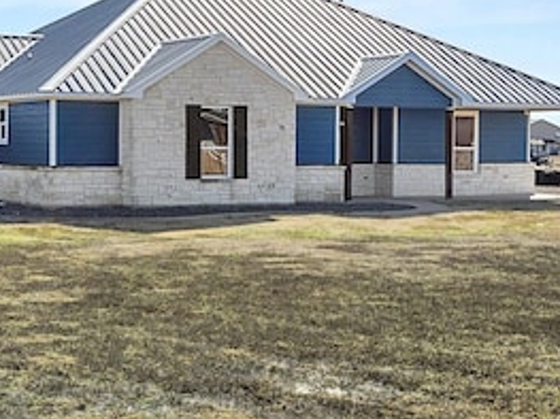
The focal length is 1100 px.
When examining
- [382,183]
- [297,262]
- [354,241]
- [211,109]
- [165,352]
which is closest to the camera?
[165,352]

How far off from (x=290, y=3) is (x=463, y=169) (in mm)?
8101

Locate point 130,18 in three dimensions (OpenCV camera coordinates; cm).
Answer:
(-421, -545, 3097)

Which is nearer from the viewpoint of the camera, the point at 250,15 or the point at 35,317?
the point at 35,317

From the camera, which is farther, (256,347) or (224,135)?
(224,135)

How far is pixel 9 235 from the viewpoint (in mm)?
19960

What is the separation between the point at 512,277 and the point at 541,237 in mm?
6800

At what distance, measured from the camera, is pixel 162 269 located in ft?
50.4

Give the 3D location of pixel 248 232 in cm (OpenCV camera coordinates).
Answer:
(-63, 45, 2147)

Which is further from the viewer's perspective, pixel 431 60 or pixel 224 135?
pixel 431 60

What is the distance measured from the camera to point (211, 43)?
26978 millimetres

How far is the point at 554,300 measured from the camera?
13.2m

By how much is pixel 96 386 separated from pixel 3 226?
1430 centimetres

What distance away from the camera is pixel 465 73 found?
35.5 metres

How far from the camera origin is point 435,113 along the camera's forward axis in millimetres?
32994

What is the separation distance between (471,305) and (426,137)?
67.9ft

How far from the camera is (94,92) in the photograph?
26.2 meters

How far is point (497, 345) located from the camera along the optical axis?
10.2 metres

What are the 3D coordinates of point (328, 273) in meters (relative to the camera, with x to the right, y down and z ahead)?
(0.65, 0.86, 15.25)

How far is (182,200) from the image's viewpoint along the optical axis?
27396 millimetres

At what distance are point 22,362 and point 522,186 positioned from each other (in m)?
28.3

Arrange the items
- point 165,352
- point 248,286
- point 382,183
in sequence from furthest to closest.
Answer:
1. point 382,183
2. point 248,286
3. point 165,352

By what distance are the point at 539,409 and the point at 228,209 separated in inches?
769
